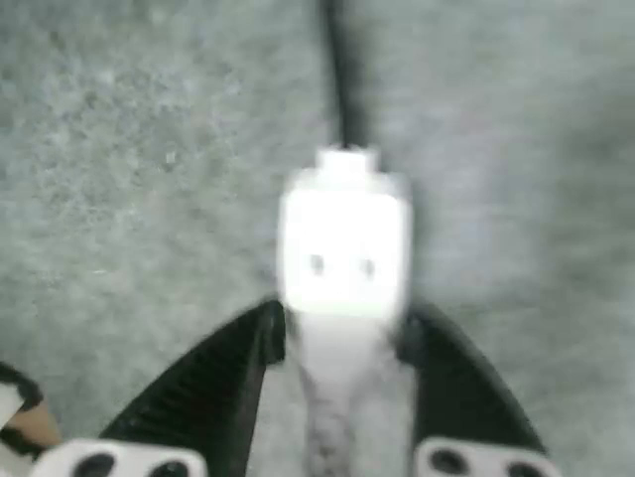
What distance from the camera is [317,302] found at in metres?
0.111

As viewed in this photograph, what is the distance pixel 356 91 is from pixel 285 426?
124mm

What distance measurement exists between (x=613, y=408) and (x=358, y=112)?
0.413 feet

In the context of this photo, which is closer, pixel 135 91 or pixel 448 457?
pixel 448 457

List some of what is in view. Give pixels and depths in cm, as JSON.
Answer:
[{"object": "white corded block", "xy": [344, 243], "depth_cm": 10.7}]

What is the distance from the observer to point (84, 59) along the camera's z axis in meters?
0.109

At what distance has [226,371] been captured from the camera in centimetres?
9.7

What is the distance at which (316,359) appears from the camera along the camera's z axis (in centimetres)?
11.6

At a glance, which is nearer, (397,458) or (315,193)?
(315,193)

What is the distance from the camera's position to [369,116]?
0.109 meters

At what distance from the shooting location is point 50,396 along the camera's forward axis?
6.87 inches

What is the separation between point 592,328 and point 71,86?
156 mm

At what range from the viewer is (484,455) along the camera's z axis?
74 mm

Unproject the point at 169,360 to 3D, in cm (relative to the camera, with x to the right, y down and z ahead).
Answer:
(-5.6, 4.3, 15.8)

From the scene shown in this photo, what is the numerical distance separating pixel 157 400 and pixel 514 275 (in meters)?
0.096

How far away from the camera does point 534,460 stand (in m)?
0.074

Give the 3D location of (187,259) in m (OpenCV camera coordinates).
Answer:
(-0.042, 0.006, 0.136)

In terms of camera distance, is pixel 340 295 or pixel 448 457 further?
pixel 340 295
